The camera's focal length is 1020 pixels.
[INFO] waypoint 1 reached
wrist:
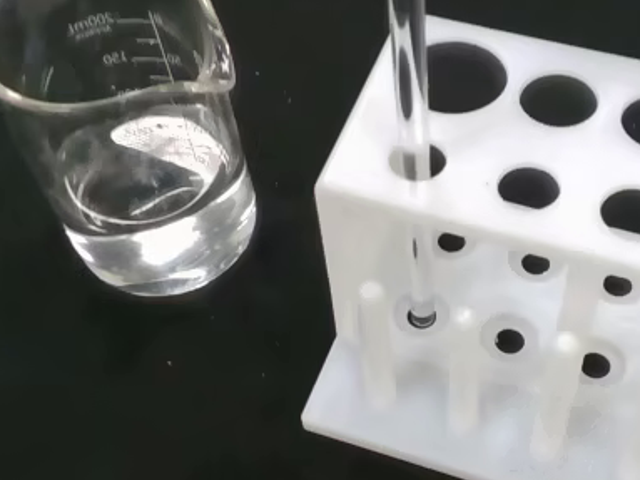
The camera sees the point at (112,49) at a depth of 34.2 centimeters.
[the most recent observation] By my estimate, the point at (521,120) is 27.5 centimeters from the camera.
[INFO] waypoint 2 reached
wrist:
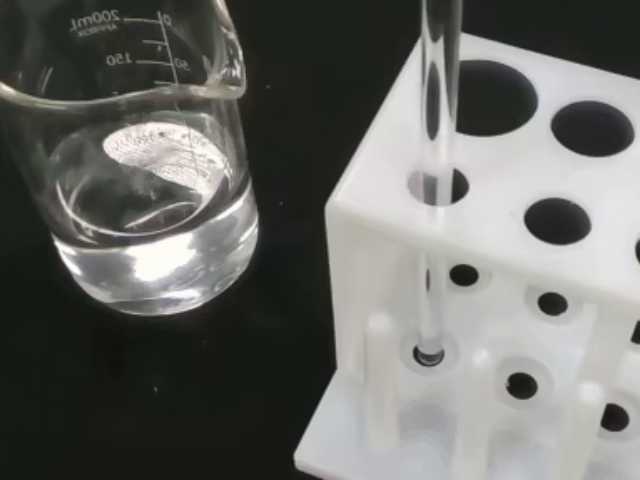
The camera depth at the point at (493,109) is 27.0 centimeters.
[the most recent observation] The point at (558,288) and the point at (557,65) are 7.0 centimeters apart.
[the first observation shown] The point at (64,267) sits 36.9 centimeters from the camera.
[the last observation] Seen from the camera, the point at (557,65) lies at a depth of 27.2 centimeters.
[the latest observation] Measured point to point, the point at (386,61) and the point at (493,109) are 13.7 centimeters apart.
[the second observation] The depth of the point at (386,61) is 40.0 centimeters.
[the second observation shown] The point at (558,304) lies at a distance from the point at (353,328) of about 7.8 centimeters.
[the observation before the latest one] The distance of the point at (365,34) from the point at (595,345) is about 16.9 centimeters.
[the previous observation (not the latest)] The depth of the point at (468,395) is 29.6 centimeters.
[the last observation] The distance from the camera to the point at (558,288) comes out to 23.4 centimeters.
